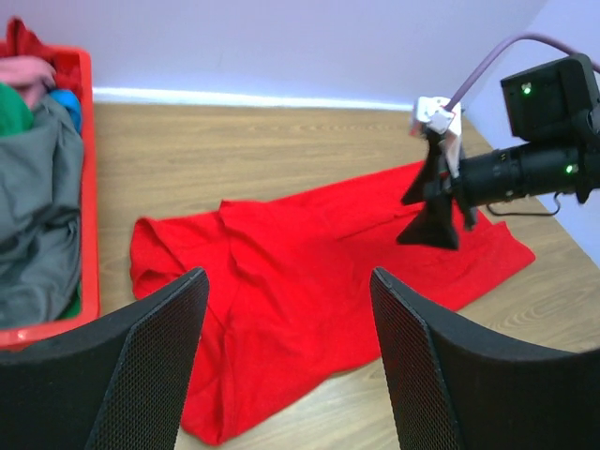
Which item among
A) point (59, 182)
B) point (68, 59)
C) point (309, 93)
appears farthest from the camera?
point (309, 93)

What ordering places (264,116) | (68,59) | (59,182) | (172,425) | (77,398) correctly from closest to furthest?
(77,398)
(172,425)
(59,182)
(68,59)
(264,116)

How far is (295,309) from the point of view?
0.45 meters

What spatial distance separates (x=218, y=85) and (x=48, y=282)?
46.0 centimetres

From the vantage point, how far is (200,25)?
0.57m

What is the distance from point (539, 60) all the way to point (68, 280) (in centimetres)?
97.4

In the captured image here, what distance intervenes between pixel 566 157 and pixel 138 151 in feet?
1.75

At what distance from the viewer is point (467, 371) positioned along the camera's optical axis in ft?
0.21

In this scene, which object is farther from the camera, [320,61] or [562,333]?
[320,61]

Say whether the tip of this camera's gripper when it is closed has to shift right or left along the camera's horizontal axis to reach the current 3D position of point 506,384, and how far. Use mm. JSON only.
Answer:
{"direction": "right", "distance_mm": 35}

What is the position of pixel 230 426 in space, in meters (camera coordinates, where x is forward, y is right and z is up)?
(0.349, -0.069, -0.188)

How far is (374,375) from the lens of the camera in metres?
0.44

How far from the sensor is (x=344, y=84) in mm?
774

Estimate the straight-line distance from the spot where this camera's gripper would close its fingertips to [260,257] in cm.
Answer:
33.9

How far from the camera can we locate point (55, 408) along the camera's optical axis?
60 mm

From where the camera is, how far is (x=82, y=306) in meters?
0.32

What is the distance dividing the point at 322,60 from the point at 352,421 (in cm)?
61.8

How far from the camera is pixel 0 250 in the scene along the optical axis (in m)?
0.35

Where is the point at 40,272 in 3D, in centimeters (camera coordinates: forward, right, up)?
(35.4, -25.5, -4.2)

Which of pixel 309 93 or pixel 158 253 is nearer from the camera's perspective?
pixel 158 253

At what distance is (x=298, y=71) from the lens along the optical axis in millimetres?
707

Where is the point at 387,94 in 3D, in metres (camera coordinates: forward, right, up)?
(0.838, 0.195, 0.310)

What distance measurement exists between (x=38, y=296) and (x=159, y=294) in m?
0.31

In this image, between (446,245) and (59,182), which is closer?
(59,182)

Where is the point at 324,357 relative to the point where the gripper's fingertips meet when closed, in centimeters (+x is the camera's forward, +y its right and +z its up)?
(27.2, 3.2, -12.8)

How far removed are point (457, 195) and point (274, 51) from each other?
0.45 metres

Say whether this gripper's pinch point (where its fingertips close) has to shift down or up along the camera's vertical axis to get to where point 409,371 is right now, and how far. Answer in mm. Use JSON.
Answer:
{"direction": "down", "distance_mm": 20}
